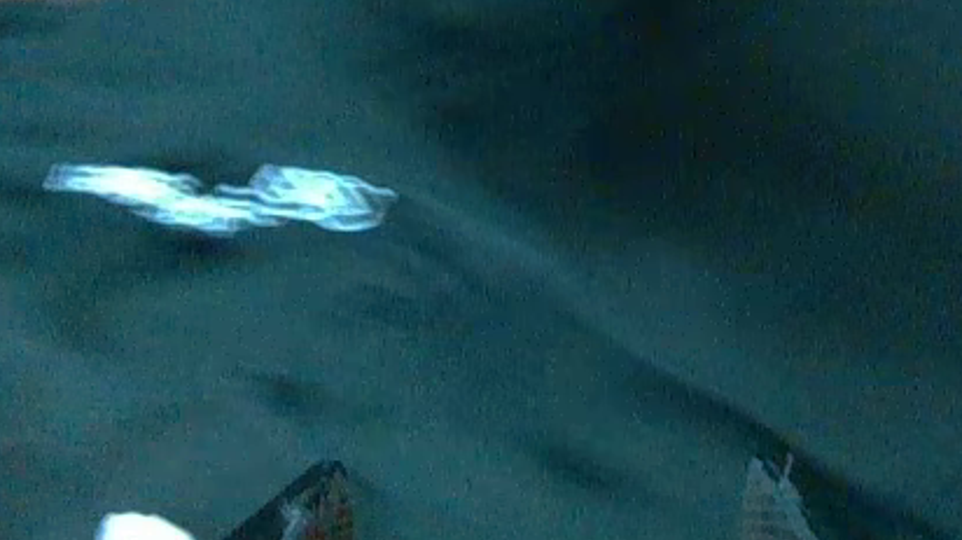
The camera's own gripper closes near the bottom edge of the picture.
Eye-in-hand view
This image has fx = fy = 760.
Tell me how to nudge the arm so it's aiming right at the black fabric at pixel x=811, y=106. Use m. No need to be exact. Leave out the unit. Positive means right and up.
+0.09, +0.01
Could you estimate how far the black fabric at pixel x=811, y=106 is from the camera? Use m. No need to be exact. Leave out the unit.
0.25
